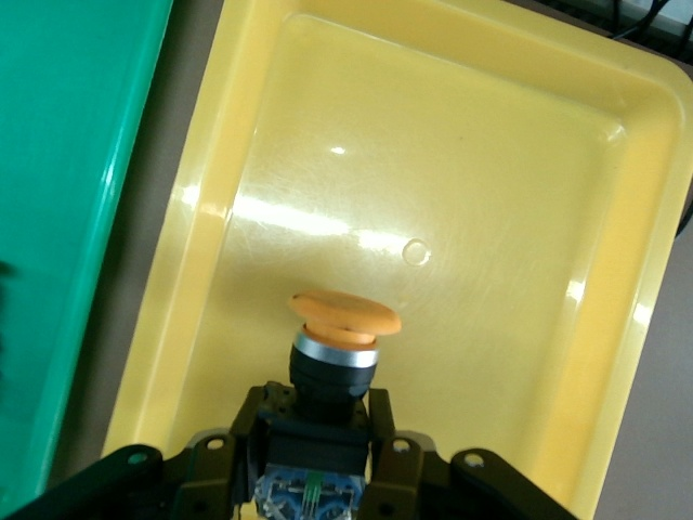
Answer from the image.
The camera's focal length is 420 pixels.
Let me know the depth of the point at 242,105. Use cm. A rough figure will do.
22 centimetres
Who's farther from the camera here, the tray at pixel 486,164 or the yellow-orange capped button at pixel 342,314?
the tray
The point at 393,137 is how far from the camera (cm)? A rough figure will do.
24 centimetres
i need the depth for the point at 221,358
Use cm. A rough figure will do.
23 centimetres
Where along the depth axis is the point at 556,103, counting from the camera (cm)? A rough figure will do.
25 centimetres
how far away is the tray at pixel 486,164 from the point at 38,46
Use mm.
251 millimetres
